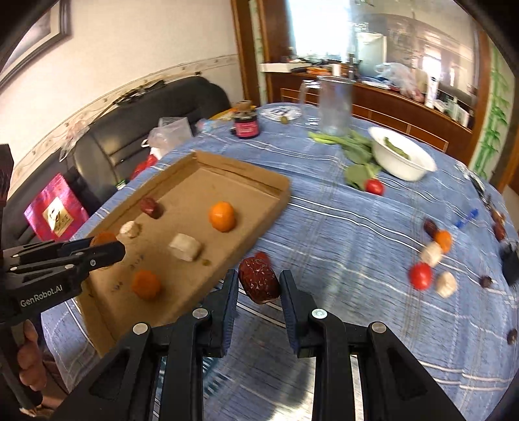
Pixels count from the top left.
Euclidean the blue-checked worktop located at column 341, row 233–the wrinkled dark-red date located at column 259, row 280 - 16.0cm
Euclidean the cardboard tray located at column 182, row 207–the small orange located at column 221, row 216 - 9.8cm
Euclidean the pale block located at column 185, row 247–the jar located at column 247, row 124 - 32.7cm
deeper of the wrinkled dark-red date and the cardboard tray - The cardboard tray
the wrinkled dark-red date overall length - 3.2cm
